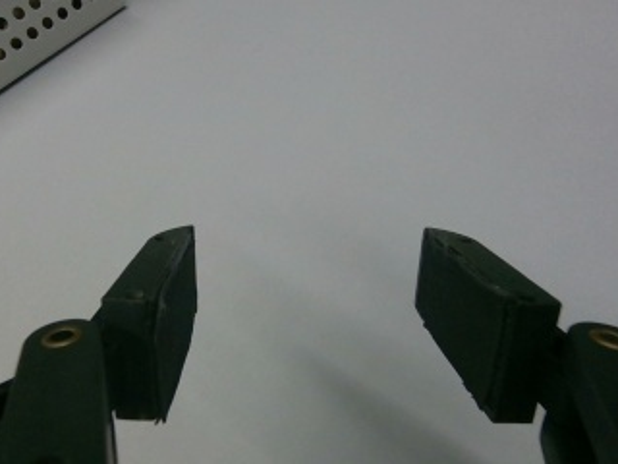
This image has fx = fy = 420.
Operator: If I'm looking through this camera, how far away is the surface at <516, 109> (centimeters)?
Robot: 20.7 centimeters
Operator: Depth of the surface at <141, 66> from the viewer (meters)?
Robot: 0.294 meters
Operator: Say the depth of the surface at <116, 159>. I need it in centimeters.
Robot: 23.5 centimeters
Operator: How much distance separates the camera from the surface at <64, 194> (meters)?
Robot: 0.225 meters
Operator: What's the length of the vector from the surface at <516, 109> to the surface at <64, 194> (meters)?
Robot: 0.239 meters
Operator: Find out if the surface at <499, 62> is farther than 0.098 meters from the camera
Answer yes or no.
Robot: Yes
